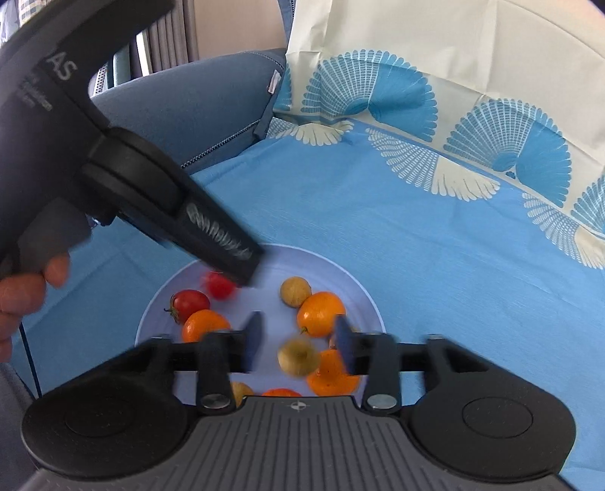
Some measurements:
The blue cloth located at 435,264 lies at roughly 285 millimetres from the camera.
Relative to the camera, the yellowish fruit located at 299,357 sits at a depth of 127 millimetres.
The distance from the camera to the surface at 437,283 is 269 millimetres.
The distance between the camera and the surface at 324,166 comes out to 414 millimetres.
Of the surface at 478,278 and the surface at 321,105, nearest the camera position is the surface at 478,278.
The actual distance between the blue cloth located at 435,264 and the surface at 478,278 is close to 55 millimetres.
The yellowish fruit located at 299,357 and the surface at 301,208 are 242 millimetres apart.
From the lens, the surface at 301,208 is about 345 millimetres away.
